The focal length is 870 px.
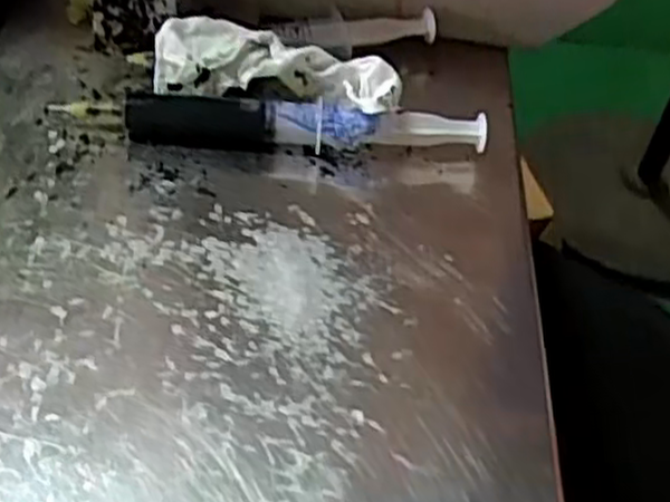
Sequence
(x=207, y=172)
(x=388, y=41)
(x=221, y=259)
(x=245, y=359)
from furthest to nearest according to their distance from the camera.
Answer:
(x=388, y=41), (x=207, y=172), (x=221, y=259), (x=245, y=359)

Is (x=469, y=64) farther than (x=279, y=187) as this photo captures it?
Yes

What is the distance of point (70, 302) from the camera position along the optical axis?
29.2cm

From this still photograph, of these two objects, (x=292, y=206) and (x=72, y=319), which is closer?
(x=72, y=319)

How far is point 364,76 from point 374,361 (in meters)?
0.132

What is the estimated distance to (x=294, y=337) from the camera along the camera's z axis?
0.291 meters

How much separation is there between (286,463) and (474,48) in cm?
25.5

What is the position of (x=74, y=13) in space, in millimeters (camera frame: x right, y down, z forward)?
(-125, -114, 412)

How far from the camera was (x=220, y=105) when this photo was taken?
35.3 centimetres

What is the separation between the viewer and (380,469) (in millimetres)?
260

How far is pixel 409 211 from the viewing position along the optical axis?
0.340 metres

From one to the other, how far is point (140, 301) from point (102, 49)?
0.155 metres

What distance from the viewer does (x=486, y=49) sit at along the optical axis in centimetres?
43.2

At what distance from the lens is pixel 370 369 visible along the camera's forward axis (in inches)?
11.19

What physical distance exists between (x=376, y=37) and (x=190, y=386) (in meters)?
0.208

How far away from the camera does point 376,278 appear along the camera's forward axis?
0.314 metres

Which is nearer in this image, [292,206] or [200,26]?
[292,206]

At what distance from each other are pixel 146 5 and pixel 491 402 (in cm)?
23.0

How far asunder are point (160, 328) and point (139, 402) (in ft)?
0.098

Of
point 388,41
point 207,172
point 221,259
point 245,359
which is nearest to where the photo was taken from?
point 245,359

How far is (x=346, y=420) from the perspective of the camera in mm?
270

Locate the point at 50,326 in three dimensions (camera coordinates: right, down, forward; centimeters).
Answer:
(-9.4, 2.5, 28.5)

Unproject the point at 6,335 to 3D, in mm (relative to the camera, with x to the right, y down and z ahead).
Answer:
(-107, 27, 280)
